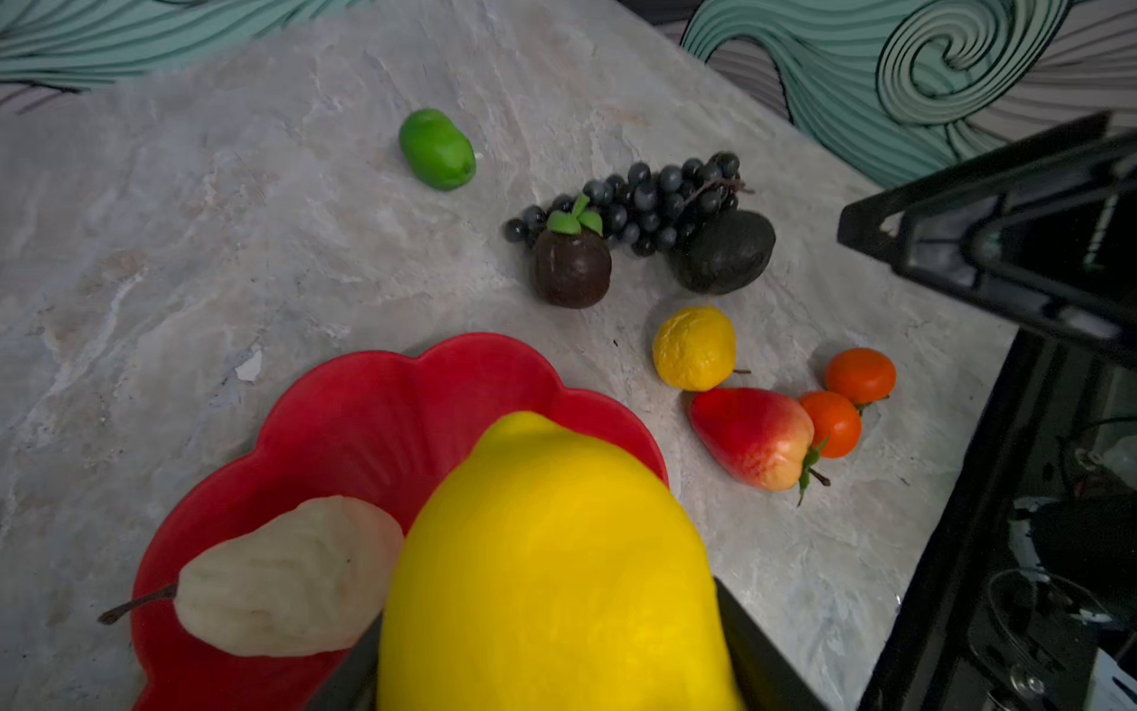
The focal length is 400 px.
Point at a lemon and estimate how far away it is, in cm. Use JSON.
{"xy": [693, 349], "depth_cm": 25.8}
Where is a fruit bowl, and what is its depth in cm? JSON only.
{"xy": [381, 420], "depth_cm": 23.2}
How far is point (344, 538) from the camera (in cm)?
17.7
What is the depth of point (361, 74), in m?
0.40
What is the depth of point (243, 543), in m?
0.16
